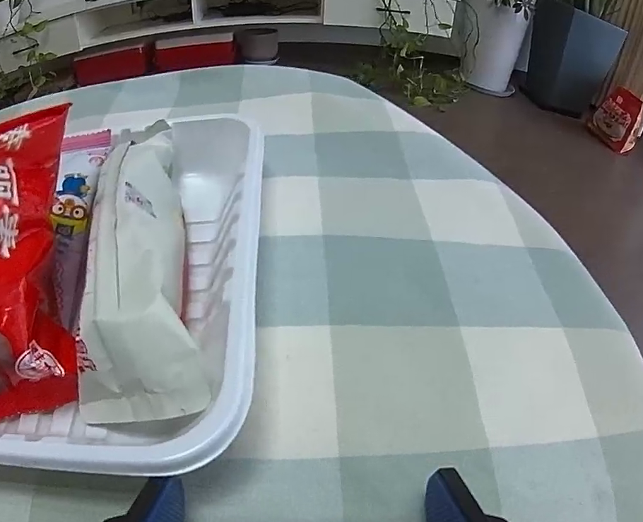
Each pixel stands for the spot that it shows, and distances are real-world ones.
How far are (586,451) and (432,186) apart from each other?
0.566 ft

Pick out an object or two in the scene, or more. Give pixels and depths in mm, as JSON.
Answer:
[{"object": "white paper-like pouch", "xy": [140, 270], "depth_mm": 135}, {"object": "white tray", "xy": [246, 298], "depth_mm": 141}]

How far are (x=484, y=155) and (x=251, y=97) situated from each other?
1198 mm

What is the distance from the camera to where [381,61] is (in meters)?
1.808

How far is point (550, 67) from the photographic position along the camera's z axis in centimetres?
165.7

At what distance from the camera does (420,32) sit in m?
1.607

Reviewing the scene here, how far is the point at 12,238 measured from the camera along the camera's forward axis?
0.111 meters

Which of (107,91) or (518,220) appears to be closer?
(518,220)

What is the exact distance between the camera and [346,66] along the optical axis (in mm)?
1792

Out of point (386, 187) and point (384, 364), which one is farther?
point (386, 187)

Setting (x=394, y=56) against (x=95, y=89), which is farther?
(x=394, y=56)

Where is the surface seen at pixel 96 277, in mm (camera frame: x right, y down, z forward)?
(-72, 2, 127)

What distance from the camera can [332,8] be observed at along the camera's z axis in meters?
1.535

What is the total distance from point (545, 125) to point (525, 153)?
388mm

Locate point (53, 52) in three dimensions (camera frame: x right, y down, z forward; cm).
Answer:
(-109.3, -97.2, 145.1)

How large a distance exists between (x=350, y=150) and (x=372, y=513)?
220 mm

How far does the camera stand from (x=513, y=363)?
17.1 cm

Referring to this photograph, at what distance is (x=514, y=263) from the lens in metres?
0.217
